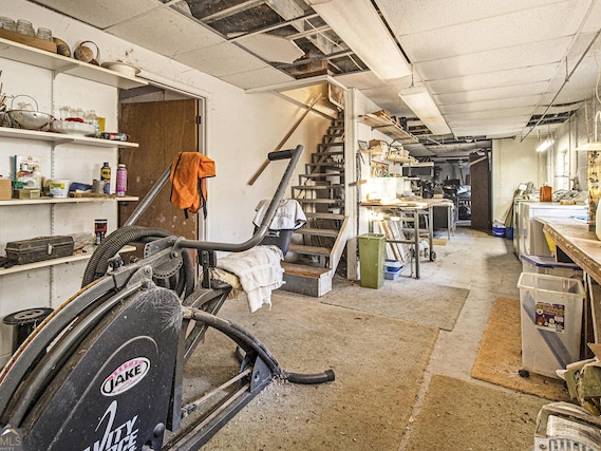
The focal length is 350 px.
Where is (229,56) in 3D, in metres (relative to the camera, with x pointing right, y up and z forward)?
(-0.70, 1.67, 3.39)

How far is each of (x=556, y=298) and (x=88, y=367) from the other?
2.41m

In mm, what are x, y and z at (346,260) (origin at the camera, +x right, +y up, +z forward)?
(622, -469, 4656)

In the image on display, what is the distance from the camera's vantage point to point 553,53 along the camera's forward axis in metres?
3.41

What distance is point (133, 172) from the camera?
12.2ft

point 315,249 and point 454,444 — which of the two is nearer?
point 454,444

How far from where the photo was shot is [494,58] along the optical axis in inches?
140

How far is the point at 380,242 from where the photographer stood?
13.5 ft

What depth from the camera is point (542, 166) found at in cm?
865

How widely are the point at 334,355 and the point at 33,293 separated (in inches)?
87.3

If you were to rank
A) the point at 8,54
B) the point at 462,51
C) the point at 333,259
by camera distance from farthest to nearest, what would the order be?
the point at 333,259 → the point at 462,51 → the point at 8,54

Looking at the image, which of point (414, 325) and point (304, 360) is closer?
point (304, 360)

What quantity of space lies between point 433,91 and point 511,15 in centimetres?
212

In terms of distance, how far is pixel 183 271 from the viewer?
1648 millimetres

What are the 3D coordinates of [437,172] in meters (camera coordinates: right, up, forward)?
(5.34, 2.06, 13.58)

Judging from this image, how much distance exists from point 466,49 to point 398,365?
2932mm

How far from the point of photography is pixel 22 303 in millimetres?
2403

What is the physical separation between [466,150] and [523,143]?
2374 mm

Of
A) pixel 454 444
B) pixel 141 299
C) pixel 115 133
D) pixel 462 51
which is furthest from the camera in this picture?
pixel 462 51

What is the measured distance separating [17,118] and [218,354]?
201cm

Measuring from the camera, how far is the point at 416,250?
4486mm

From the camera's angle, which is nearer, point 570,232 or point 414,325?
point 570,232

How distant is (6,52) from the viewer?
2144 millimetres
